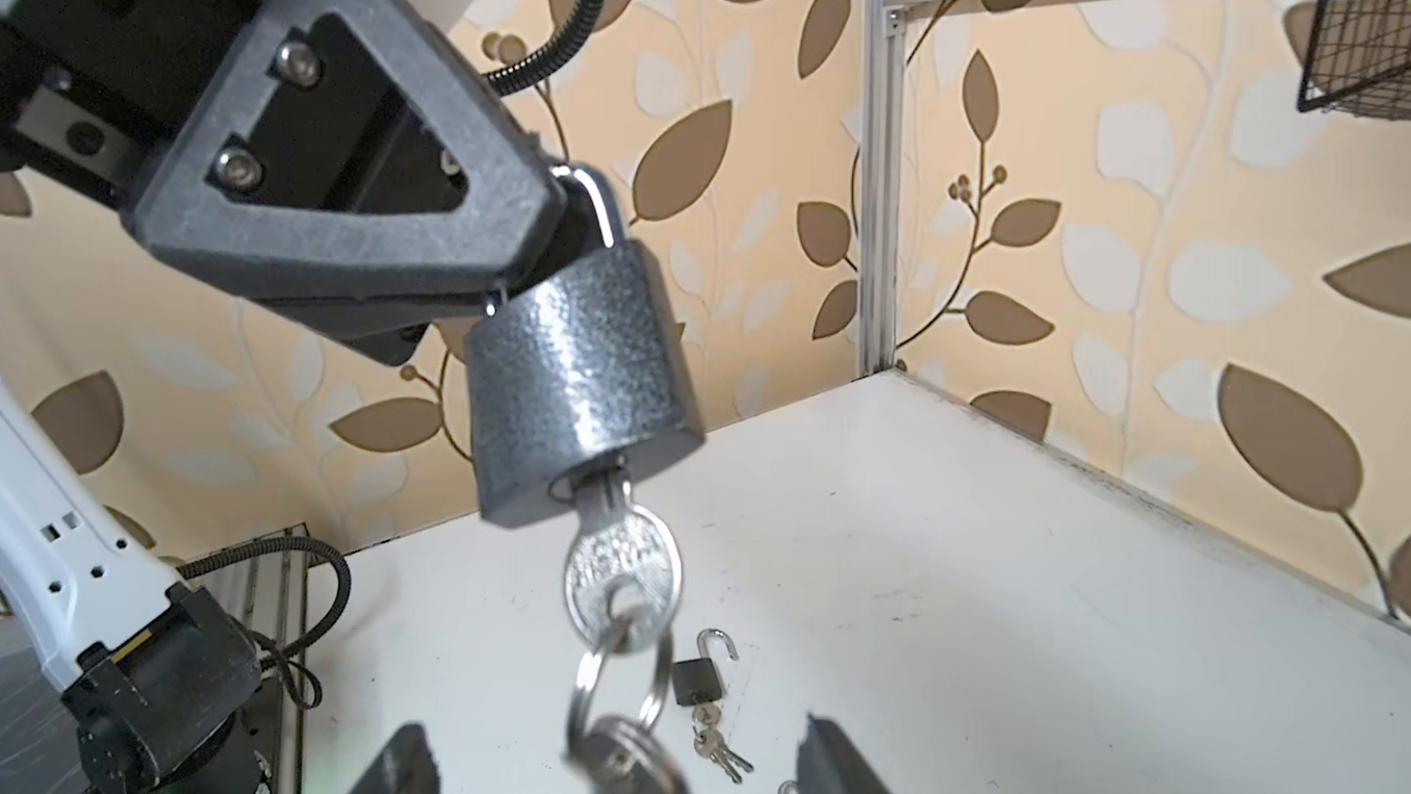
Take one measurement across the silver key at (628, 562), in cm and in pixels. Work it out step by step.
Real size: about 1.5 cm
Endpoints: (568, 554), (680, 569)
Size in the image = sqrt((680 - 568)^2 + (569 - 554)^2) = 113 px
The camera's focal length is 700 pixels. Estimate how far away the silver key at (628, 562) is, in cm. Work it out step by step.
Distance from the camera = focal length * real size / size in the image = 700 * 1.5 / 113 = 9.3 cm
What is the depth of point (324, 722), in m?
0.510
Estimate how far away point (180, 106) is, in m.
0.133
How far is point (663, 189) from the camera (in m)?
0.775
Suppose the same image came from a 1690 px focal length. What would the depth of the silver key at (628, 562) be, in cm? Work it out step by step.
Distance from the camera = focal length * real size / size in the image = 1690 * 1.5 / 113 = 22.4 cm
